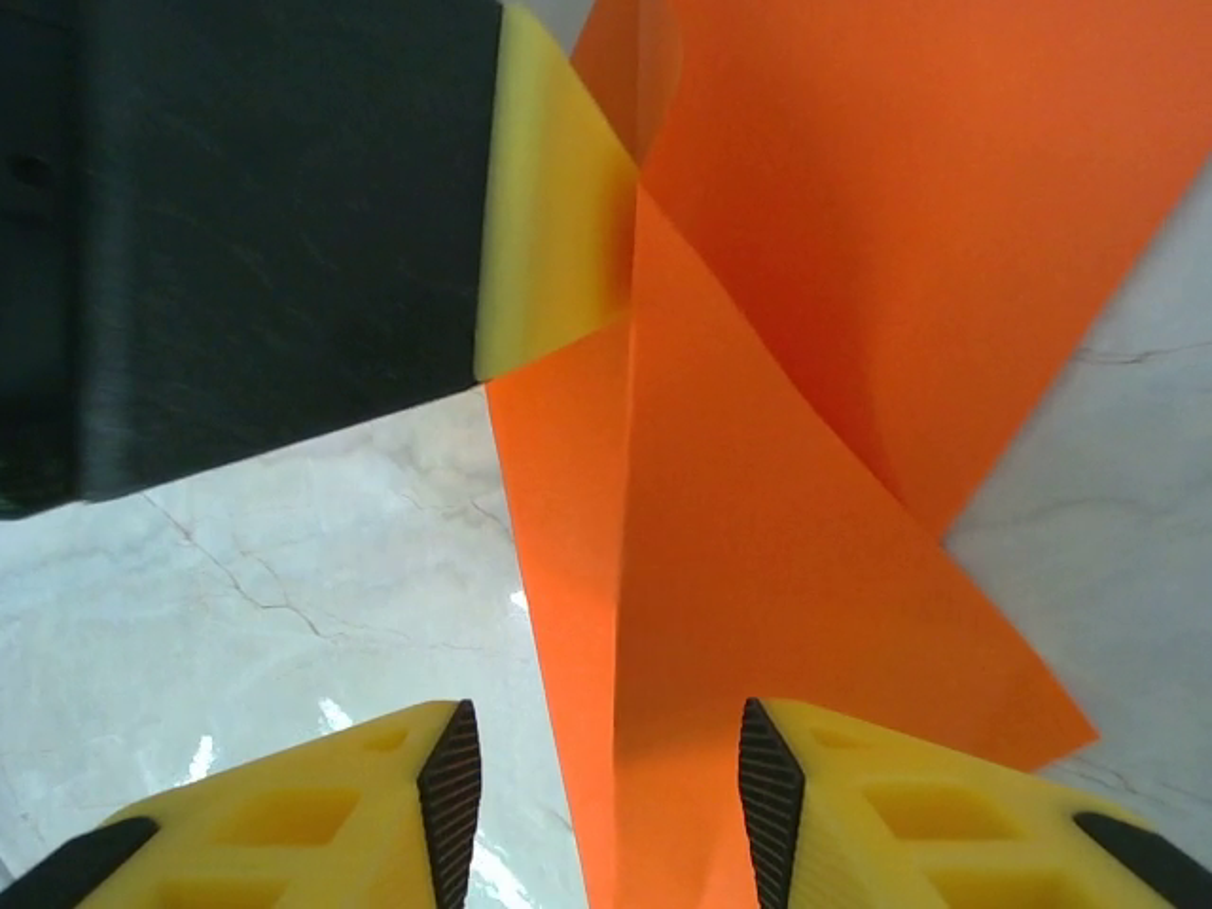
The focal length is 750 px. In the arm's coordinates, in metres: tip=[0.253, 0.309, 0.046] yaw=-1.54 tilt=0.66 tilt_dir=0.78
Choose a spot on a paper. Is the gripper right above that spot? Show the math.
Paper: at (758, 512)
Where the gripper would land: (701, 671)
Gap right in the image ~ 0.010 m
Gap up in the image ~ 0.026 m
Image right, in the arm's axes = (cos(yaw), sin(yaw)) = (cos(-1.54), sin(-1.54)) = (0.031, -1.000)
Image up, in the arm's axes = (-sin(yaw), cos(yaw)) = (1.000, 0.031)
Move = gap right * image right + gap up * image up = 0.010 * (0.031, -1.000) + 0.026 * (1.000, 0.031) = (0.026, -0.009) m
New position = tip + move = (0.253, 0.309) + (0.026, -0.009) = (0.279, 0.300) m
Distance to move = sqrt(0.026**2 + (-0.009)**2) = 0.028 m
Lined up (within 0.02 m)? 0.028 >= 0.02, so no
